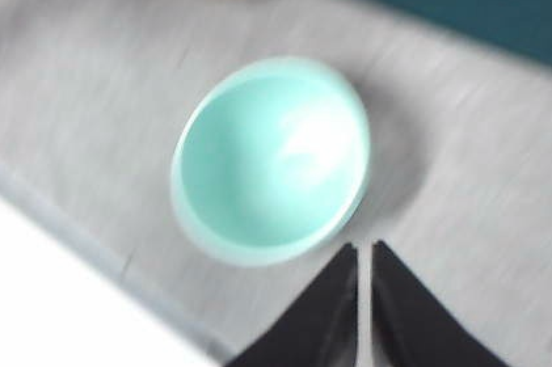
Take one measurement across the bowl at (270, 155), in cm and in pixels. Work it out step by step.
Actual span ≈ 12.5 cm
Edges: (172, 161), (369, 161)
Apparent span = 369 - 172 = 197 px
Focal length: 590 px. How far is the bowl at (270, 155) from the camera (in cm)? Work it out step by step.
Distance = focal length · actual span / apparent span = 590 · 12.5 / 197 = 37.4 cm
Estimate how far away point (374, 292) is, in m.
0.102
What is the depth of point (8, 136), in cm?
47.6
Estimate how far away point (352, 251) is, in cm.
11.7
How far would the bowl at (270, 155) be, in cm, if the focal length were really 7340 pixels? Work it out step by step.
Distance = focal length · actual span / apparent span = 7340 · 12.5 / 197 = 465.7 cm
